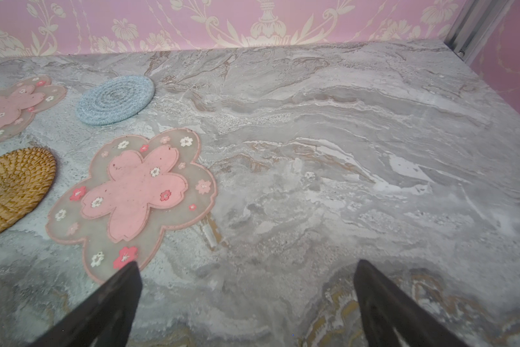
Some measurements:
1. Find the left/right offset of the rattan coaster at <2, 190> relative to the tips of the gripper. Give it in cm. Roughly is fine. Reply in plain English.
About 24 cm left, I think.
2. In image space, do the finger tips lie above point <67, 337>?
Yes.
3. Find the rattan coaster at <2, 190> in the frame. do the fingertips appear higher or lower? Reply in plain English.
In the frame, the fingertips appear lower than the rattan coaster at <2, 190>.
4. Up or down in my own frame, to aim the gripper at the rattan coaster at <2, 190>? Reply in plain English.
It's down.
